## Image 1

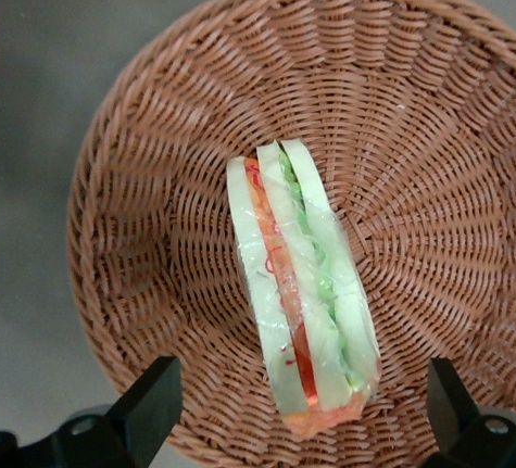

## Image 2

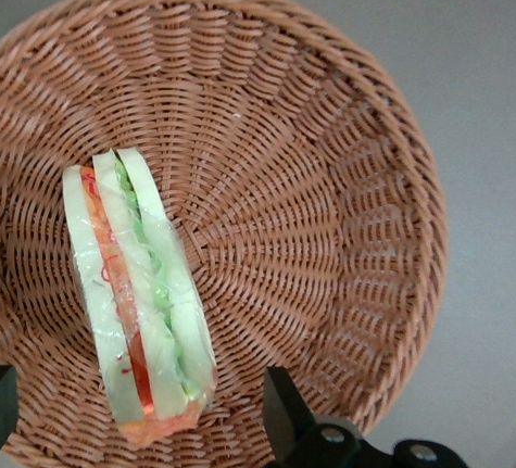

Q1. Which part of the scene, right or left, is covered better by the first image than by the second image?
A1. left

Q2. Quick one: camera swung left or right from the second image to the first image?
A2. left

